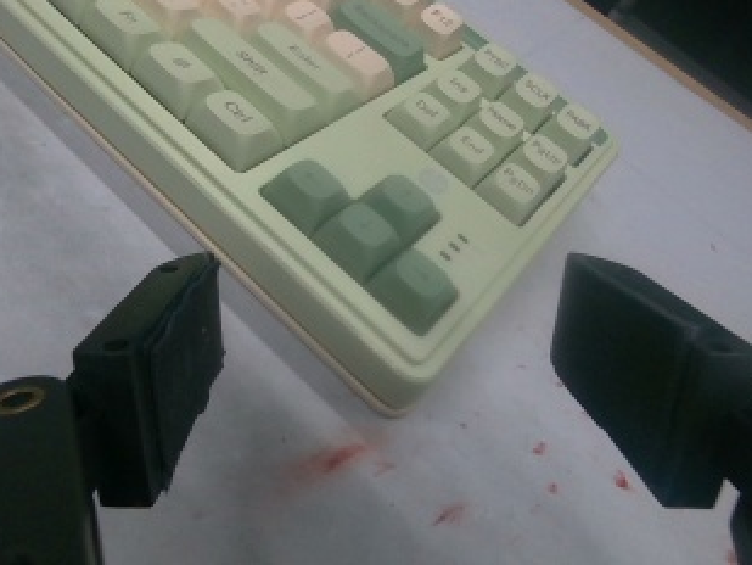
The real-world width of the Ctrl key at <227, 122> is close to 22 mm.
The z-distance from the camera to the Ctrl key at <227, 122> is 143 mm.
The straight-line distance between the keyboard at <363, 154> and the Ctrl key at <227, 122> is 42 mm.
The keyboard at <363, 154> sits 162 mm from the camera.
